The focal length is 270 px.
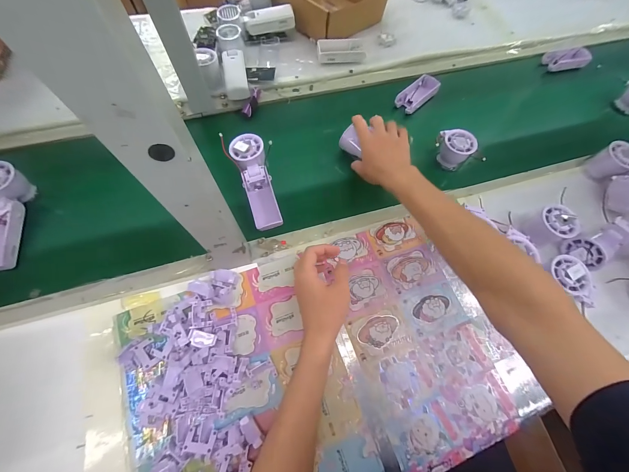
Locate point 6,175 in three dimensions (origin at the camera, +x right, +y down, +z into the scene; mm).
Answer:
(-481, -94, 420)

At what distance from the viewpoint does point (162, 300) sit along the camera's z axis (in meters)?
0.381

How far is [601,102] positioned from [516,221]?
0.484 meters

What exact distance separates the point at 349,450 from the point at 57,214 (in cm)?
62.1

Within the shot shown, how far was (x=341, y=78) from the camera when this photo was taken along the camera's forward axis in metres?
0.601

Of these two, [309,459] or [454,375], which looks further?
[454,375]

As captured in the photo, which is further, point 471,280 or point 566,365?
point 471,280

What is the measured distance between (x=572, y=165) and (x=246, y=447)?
2.475ft

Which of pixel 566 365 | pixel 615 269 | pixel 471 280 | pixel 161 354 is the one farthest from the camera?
pixel 615 269

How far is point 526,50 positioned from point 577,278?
60.8 centimetres

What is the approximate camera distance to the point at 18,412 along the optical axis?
0.349 metres

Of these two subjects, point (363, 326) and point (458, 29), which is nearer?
point (363, 326)

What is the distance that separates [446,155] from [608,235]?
0.865 ft

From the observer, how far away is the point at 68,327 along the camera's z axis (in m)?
0.381

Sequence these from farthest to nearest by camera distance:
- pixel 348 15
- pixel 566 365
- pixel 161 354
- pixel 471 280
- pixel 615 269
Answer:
pixel 348 15 → pixel 615 269 → pixel 161 354 → pixel 471 280 → pixel 566 365

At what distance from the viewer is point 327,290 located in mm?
334

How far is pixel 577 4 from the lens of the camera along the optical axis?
2.686 feet

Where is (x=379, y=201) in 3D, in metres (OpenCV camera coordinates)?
(0.122, -0.064, 0.501)

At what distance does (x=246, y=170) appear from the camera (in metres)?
0.459

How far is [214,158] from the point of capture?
0.510 meters

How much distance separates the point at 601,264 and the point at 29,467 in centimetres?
84.1

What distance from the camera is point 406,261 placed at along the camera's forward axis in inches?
17.22

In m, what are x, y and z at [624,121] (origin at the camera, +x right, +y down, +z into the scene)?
(0.716, -0.264, 0.623)
